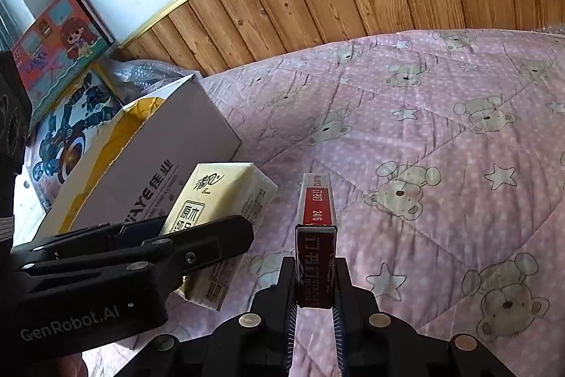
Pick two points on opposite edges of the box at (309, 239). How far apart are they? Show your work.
Physical size ≈ 1.4 cm
Opposite edges: (295, 239), (335, 241)
Size in pixels = √((335 - 295)² + (241 - 239)²) = 40 px
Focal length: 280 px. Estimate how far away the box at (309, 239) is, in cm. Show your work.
Depth = focal length × physical size / size in pixels = 280 × 1.4 / 40 = 9.8 cm
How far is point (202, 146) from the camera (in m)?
0.32
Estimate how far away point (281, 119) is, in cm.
37.6
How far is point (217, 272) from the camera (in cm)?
12.5
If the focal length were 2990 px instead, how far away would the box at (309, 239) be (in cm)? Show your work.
Depth = focal length × physical size / size in pixels = 2990 × 1.4 / 40 = 104.7 cm
